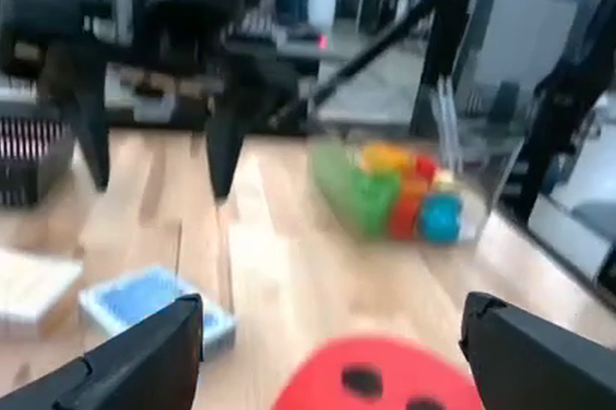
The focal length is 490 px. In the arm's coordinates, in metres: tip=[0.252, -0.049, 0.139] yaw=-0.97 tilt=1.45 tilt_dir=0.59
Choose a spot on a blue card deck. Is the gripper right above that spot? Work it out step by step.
Blue card deck: at (132, 296)
Spot straight below the gripper: below the picture
Error right in the picture ≈ -0.107 m
Error up in the picture ≈ 0.185 m
Picture right, in the arm's axes = (cos(yaw), sin(yaw)) = (cos(-0.97), sin(-0.97)) = (0.565, -0.825)
Picture up, in the arm's axes = (-sin(yaw), cos(yaw)) = (0.825, 0.565)
Move = error right * picture right + error up * picture up = -0.107 * (0.565, -0.825) + 0.185 * (0.825, 0.565) = (0.092, 0.193) m
Target = tip + move = (0.252, -0.049) + (0.092, 0.193) = (0.344, 0.144) m
Distance to move = sqrt(0.092^2 + 0.193^2) = 0.214 m
Lined up (within 0.02 m)? 0.214 >= 0.02, so no
